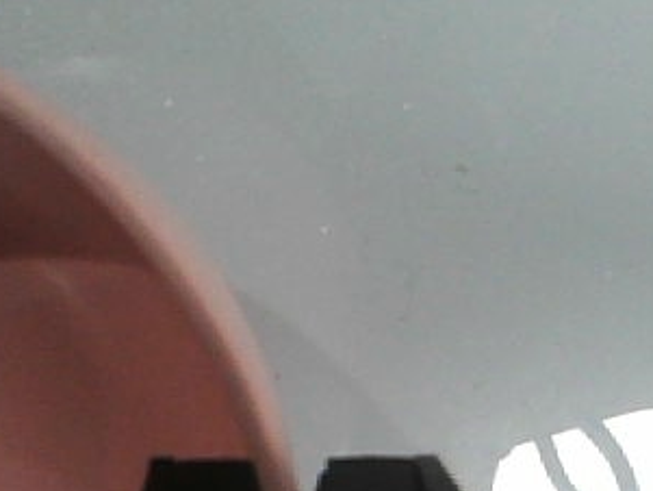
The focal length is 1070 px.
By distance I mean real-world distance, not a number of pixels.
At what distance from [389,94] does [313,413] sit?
58 millimetres

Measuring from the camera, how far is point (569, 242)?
0.610 feet

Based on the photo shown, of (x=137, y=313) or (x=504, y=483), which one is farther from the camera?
(x=504, y=483)

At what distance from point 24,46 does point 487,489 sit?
0.373 feet

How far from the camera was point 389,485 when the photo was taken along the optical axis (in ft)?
0.338

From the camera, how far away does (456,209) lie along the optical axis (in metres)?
0.187

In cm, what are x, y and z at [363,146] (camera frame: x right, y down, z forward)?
(0.6, -1.7, 18.6)

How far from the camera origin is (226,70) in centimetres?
18.7

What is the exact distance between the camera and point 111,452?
0.558ft

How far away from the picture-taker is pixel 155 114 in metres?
0.188

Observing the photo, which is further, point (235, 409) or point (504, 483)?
point (504, 483)

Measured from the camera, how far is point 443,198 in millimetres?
187

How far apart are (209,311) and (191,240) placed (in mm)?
18

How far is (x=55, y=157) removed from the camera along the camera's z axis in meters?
0.154

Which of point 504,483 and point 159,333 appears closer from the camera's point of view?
point 159,333

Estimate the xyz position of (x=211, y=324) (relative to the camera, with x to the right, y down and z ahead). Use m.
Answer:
(-0.019, 0.013, 0.173)

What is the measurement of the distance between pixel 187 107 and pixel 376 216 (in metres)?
0.038

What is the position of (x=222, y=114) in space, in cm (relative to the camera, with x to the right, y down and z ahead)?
(-1.8, -2.3, 18.7)

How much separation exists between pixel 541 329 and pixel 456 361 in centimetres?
1.6

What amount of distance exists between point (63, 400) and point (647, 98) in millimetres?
109

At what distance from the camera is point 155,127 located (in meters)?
0.188
